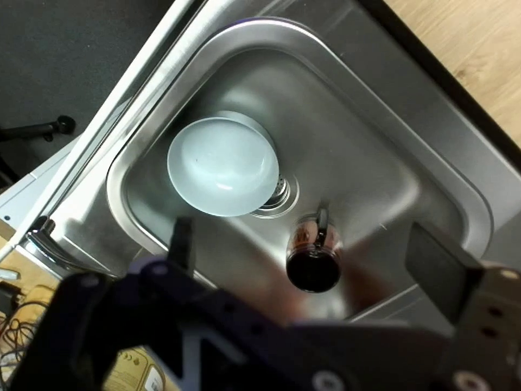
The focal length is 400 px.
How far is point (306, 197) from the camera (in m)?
0.698
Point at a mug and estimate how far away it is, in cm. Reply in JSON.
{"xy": [313, 255], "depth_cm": 63.4}
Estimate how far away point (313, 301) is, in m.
0.793
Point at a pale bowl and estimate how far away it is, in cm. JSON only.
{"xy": [223, 165], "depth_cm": 69.3}
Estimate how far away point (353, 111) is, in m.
0.604
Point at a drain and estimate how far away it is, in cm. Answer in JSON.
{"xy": [283, 191], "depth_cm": 70.0}
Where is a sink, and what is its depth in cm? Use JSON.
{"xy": [335, 125], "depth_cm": 62.3}
